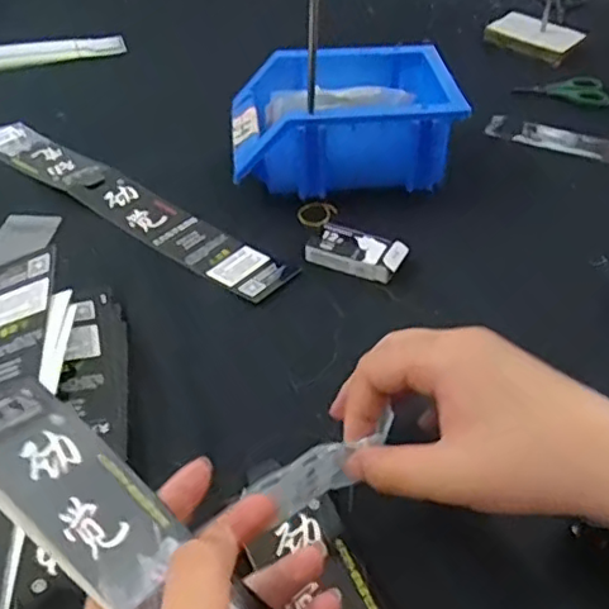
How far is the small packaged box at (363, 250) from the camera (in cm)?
51.0
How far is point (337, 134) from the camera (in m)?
0.560
